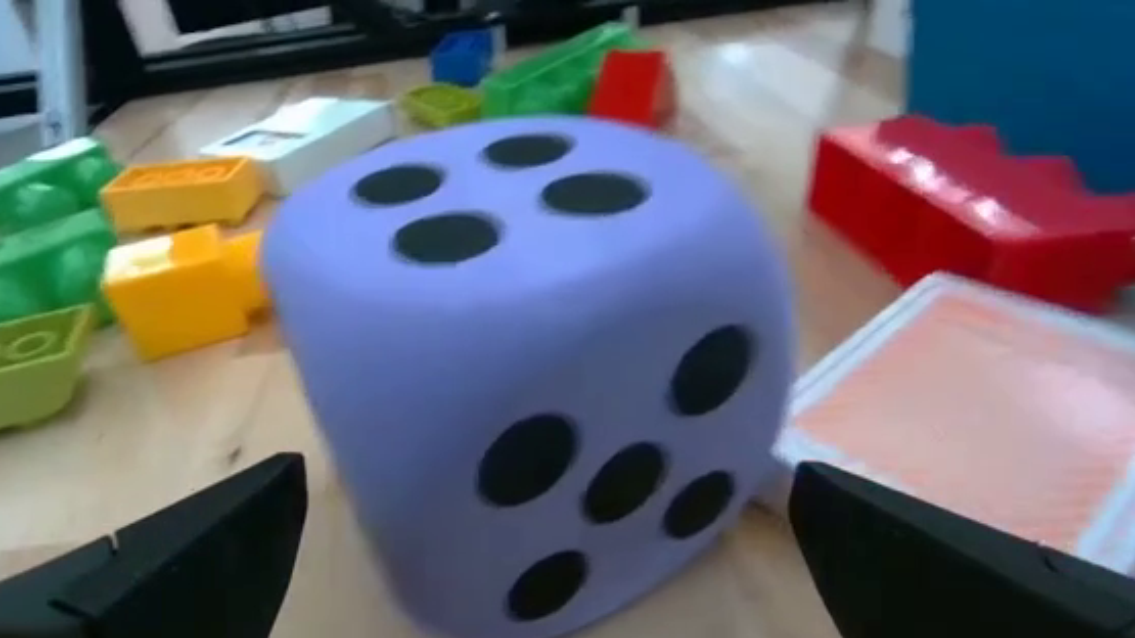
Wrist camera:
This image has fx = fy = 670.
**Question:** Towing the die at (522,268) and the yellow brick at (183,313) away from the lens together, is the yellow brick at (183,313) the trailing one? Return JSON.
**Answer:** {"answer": "no"}

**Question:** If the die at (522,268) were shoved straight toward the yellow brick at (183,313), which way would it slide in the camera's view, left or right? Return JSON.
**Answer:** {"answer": "left"}

